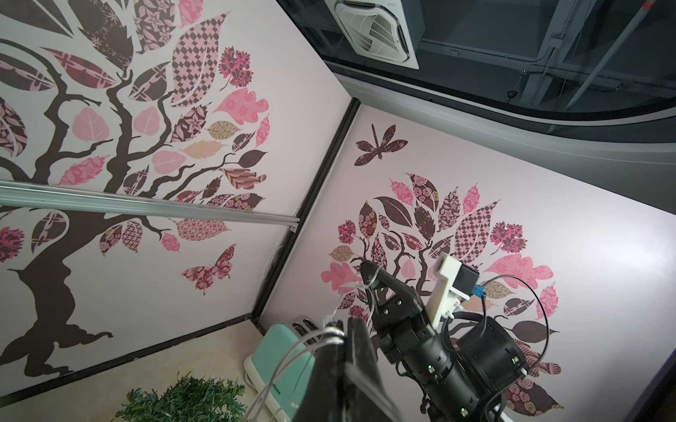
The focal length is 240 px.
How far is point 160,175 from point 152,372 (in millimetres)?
502

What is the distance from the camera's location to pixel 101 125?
1.424ft

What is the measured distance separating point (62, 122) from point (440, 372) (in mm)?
680

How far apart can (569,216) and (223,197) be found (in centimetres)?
96.6

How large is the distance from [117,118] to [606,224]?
1.12 m

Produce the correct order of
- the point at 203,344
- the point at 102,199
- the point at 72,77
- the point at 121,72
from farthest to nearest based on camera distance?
the point at 203,344, the point at 102,199, the point at 121,72, the point at 72,77

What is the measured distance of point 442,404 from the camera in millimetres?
291

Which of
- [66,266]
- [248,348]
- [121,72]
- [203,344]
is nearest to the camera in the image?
[121,72]

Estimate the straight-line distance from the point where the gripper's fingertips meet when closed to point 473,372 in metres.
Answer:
0.31

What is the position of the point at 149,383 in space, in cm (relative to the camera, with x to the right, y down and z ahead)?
(-49.4, 43.9, 61.1)

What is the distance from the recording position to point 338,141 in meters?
0.98

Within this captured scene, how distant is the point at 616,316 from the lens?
1.861 feet

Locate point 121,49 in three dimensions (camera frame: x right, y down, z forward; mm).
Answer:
(-381, -250, 410)

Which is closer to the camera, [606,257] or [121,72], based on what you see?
[121,72]

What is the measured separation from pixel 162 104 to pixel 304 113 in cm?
40.9

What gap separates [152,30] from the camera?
1.409ft

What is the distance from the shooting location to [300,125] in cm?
81.5

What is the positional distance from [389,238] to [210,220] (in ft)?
1.92

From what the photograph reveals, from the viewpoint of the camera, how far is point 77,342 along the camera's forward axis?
56.6 cm

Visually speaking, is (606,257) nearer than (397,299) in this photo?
No

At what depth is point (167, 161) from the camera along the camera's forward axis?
0.55m

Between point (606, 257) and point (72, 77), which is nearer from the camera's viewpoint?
point (72, 77)

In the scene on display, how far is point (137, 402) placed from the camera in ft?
0.81

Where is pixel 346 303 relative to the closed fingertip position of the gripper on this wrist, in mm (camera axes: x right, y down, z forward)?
(23, 301, 786)

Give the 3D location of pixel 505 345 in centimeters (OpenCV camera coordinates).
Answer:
(21.2, 17.3, 30.5)

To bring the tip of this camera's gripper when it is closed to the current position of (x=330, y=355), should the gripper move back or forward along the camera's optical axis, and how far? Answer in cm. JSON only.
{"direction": "back", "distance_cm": 2.3}

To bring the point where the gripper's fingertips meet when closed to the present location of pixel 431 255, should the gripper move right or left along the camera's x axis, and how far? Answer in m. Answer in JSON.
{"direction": "right", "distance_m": 0.296}
